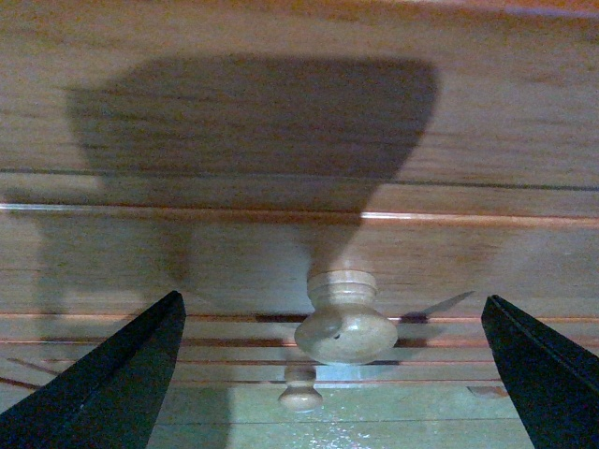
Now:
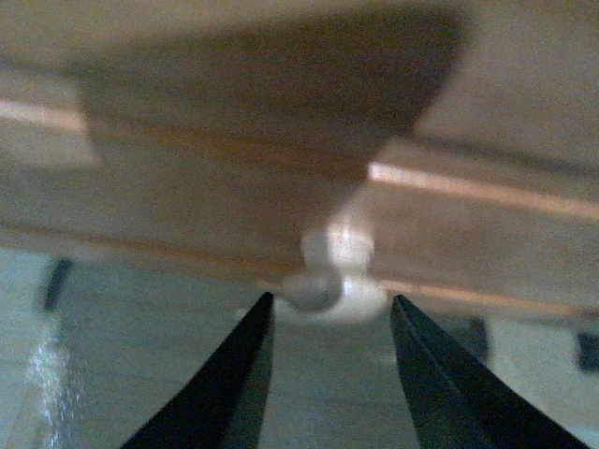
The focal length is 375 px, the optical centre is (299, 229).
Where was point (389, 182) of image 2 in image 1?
moved
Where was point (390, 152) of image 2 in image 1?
moved
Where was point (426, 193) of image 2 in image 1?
moved
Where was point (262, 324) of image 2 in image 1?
on the gripper
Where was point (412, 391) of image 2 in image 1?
on the gripper
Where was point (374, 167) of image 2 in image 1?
moved
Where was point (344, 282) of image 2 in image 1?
moved
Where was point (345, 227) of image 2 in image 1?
moved
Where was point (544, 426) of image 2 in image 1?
on the gripper
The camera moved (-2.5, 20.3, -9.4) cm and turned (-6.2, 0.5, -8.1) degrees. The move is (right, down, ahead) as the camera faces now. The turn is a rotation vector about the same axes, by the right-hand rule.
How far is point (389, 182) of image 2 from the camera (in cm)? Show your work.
In image 1: it moved, so can't triangulate
Estimated depth ~ 7.6 cm
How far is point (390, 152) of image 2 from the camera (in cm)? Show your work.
In image 1: it moved, so can't triangulate
Estimated depth ~ 6.9 cm
